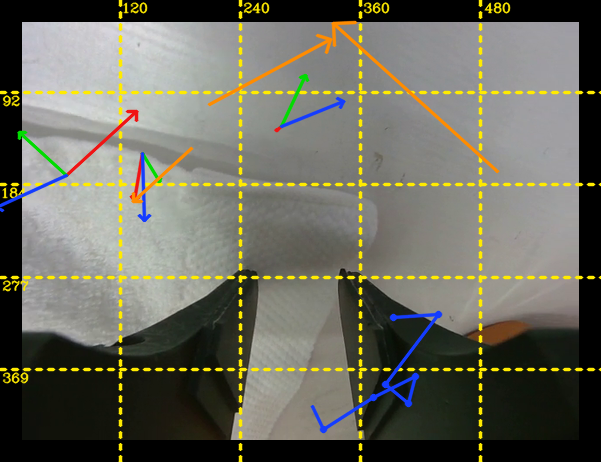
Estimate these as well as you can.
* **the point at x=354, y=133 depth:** 5.1 inches
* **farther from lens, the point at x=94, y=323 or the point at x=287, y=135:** the point at x=94, y=323
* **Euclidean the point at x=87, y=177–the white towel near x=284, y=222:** 2.9 inches
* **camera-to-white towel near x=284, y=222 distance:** 5.6 inches
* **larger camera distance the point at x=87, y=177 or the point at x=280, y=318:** the point at x=280, y=318
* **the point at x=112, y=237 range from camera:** 5.3 inches
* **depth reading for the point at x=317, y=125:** 5.0 inches
